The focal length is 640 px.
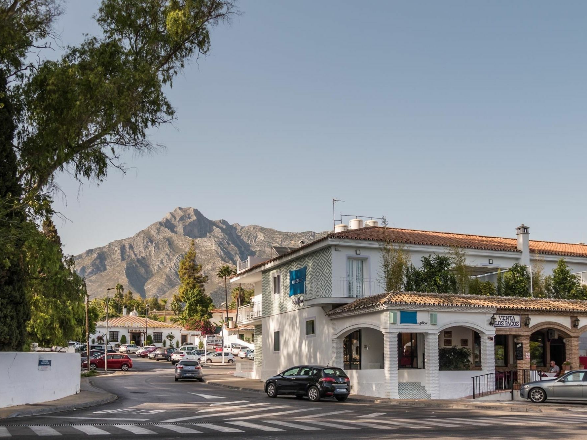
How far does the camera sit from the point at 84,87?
21.9 meters

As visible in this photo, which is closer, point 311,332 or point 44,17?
point 44,17

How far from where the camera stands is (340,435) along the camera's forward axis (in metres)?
14.4

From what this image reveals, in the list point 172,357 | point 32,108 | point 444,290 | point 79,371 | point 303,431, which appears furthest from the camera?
point 172,357

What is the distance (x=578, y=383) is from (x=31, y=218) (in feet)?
69.6

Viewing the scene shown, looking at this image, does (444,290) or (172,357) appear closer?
(444,290)

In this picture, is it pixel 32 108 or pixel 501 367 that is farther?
pixel 501 367

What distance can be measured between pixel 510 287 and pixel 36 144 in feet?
84.2

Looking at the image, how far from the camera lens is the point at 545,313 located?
30903 millimetres

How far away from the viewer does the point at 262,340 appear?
43.1 metres

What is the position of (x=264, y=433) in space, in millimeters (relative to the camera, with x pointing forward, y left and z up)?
(14773, 679, -4934)

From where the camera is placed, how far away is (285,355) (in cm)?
3884

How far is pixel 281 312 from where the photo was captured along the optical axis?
40.0 meters

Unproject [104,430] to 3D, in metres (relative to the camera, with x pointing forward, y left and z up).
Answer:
(15.18, 4.49, -5.01)

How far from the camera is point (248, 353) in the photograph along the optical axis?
3051 inches

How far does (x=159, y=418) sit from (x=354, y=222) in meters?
25.7

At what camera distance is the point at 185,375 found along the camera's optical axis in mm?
41127

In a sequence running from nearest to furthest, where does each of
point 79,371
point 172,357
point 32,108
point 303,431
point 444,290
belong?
point 303,431, point 32,108, point 79,371, point 444,290, point 172,357

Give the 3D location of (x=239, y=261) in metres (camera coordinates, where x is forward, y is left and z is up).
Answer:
(50.82, 4.25, -3.31)

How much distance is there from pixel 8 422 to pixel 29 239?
16.3 ft

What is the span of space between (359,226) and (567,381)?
62.7 feet

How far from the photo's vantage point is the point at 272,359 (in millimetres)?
40704

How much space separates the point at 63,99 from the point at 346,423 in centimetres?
1416
